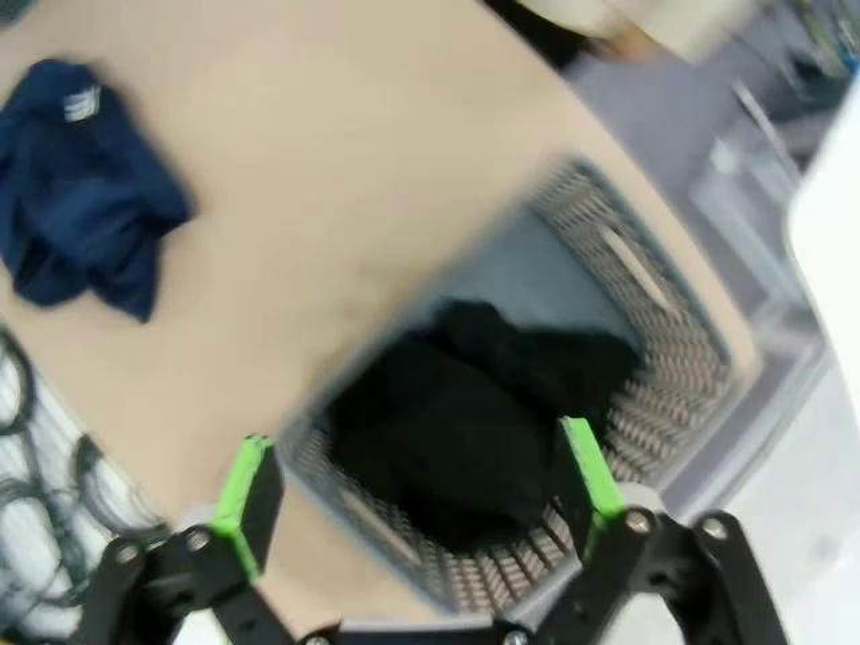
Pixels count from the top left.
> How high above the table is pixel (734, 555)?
0.367 m
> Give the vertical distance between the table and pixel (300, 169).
0.000 m
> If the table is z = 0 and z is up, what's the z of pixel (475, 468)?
0.140 m
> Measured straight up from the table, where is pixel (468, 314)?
0.073 m
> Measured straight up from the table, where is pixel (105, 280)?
0.040 m
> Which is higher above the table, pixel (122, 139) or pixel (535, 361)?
pixel (535, 361)
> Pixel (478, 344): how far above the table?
0.078 m
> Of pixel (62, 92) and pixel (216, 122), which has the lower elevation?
pixel (216, 122)
